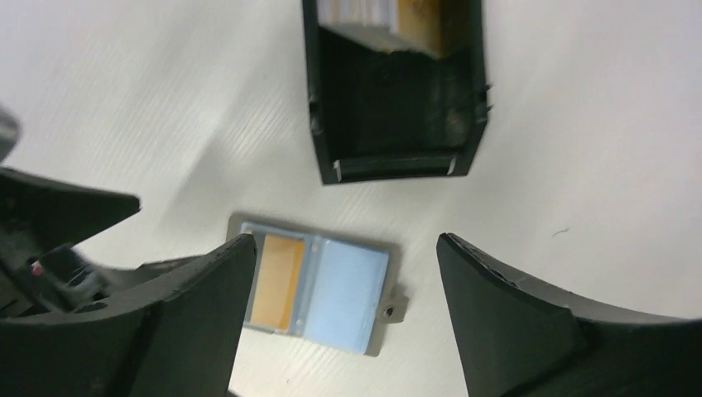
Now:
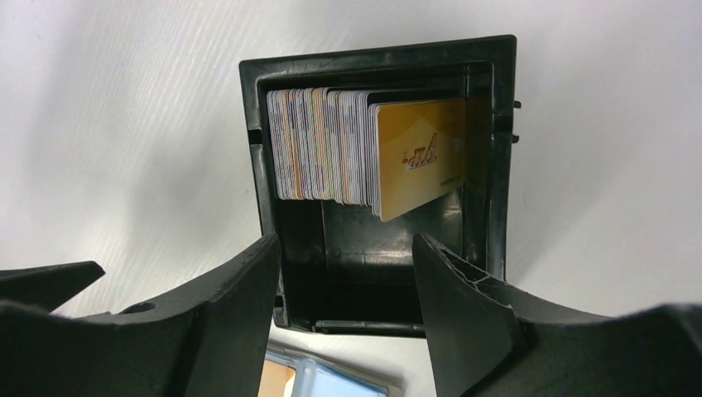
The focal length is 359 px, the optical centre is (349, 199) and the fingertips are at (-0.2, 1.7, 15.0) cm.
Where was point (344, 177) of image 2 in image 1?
[369, 3]
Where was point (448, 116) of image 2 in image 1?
out of view
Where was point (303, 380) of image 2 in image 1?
[310, 258]
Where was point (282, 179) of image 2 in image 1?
[322, 4]
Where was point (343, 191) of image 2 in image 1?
[368, 12]
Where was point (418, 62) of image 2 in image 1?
out of view
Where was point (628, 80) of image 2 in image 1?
out of view
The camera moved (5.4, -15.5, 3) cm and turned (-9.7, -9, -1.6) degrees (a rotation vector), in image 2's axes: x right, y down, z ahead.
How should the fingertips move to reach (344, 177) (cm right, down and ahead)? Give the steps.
Same point in image 1: (369, 3)
Lens distortion: small
Corrected for the turn = (369, 3) rotated by (9.7, 9, 1.6) degrees = (440, -90)
Parallax in y = -90 - 177 = -267 px
Pixels from centre = -90 - 199 = -289 px
Depth = (focal length * move down - pixels from centre * move ahead) / parallax = (359 * (-15.5) - (-289) * 3) / (-267) = (-5564.5 - (-867)) / (-267) = -4697.5 / (-267) = 17.6 cm
Right of the camera = (x - centre x) * depth / focal length = (344 - 349) * 17.6 / 359 = -0.2 cm
Down from the camera = (y - centre y) * depth / focal length = (177 - 199) * 17.6 / 359 = -1.1 cm
Offset = (right, down, depth) - fingertips = (-0.2, -1.1, 17.6) - (-0.2, 1.7, 15.0) = (0.0, -2.8, 2.6) cm
Would the fingertips close on that exact spot? no
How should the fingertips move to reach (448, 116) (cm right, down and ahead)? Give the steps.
Same point in image 1: out of view, so can't triangulate
Depth ≈ 19.6 cm
Right of the camera = (x - centre x) * depth / focal length = (448 - 349) * 19.6 / 359 = 5.4 cm
Down from the camera = (y - centre y) * depth / focal length = (116 - 199) * 19.6 / 359 = -4.5 cm
Offset = (right, down, depth) - fingertips = (5.4, -4.5, 19.6) - (-0.2, 1.7, 15.0) = (5.6, -6.2, 4.6) cm
Would the fingertips close on that exact spot? no
